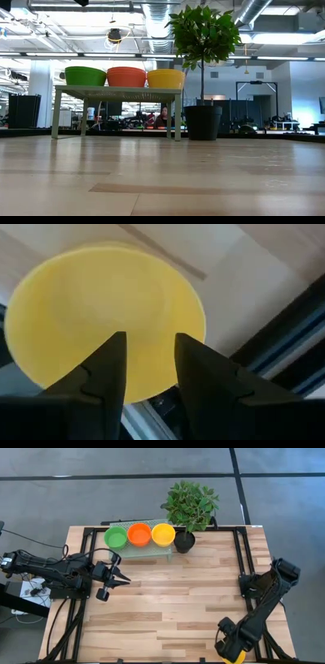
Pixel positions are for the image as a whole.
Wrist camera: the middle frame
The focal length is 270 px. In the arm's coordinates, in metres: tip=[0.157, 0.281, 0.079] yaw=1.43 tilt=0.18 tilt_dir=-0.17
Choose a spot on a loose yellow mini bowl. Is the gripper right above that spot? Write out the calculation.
Loose yellow mini bowl: at (105, 329)
Where the gripper would land: (143, 259)
Gap right in the image ≈ -0.027 m
Gap up in the image ≈ -0.051 m
Image right, in the arm's axes = (cos(yaw), sin(yaw)) = (cos(1.43), sin(1.43)) = (0.140, 0.990)
Image up, in the arm's axes = (-sin(yaw), cos(yaw)) = (-0.990, 0.140)
Move = gap right × image right + gap up × image up = -0.027 × (0.140, 0.990) + (-0.051) × (-0.990, 0.140) = (0.047, -0.034) m
New position = tip + move = (0.157, 0.281) + (0.047, -0.034) = (0.204, 0.247) m
Length of the move = √(0.047² + (-0.034)²) = 0.058 m
Lined up (within 0.02 m)? 0.058 ≥ 0.02, so no
